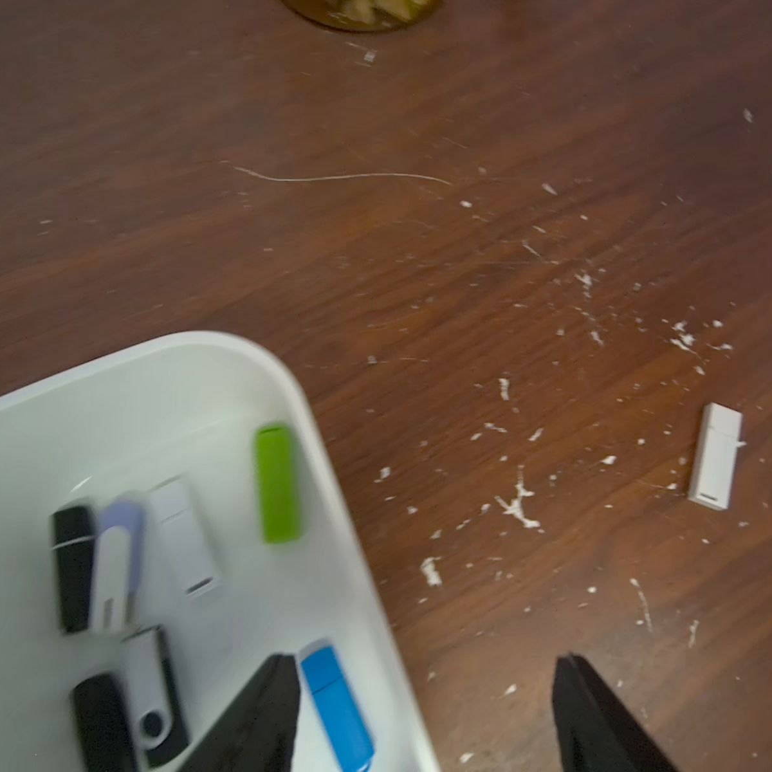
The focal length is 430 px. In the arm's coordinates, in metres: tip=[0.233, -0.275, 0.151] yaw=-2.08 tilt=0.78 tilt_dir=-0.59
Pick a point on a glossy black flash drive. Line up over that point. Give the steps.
Glossy black flash drive: at (70, 521)
Going straight down, the gripper lands at: (409, 597)
Error right in the picture ~ -0.171 m
Error up in the picture ~ 0.036 m
Picture right, in the arm's axes = (cos(yaw), sin(yaw)) = (cos(-2.08), sin(-2.08)) = (-0.487, -0.873)
Picture up, in the arm's axes = (-sin(yaw), cos(yaw)) = (0.873, -0.487)
Move = error right * picture right + error up * picture up = -0.171 * (-0.487, -0.873) + 0.036 * (0.873, -0.487) = (0.115, 0.132) m
New position = tip + move = (0.233, -0.275) + (0.115, 0.132) = (0.348, -0.143) m
Length of the move = sqrt(0.115**2 + 0.132**2) = 0.175 m
Lined up already (within 0.02 m)? 0.175 >= 0.02, so no
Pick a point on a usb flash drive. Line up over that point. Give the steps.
Usb flash drive: at (117, 548)
Going straight down, the gripper lands at: (409, 597)
Error right in the picture ~ -0.146 m
Error up in the picture ~ 0.024 m
Picture right, in the arm's axes = (cos(yaw), sin(yaw)) = (cos(-2.08), sin(-2.08)) = (-0.487, -0.873)
Picture up, in the arm's axes = (-sin(yaw), cos(yaw)) = (0.873, -0.487)
Move = error right * picture right + error up * picture up = -0.146 * (-0.487, -0.873) + 0.024 * (0.873, -0.487) = (0.092, 0.116) m
New position = tip + move = (0.233, -0.275) + (0.092, 0.116) = (0.325, -0.159) m
Length of the move = sqrt(0.092**2 + 0.116**2) = 0.148 m
Lined up already (within 0.02 m)? 0.148 >= 0.02, so no
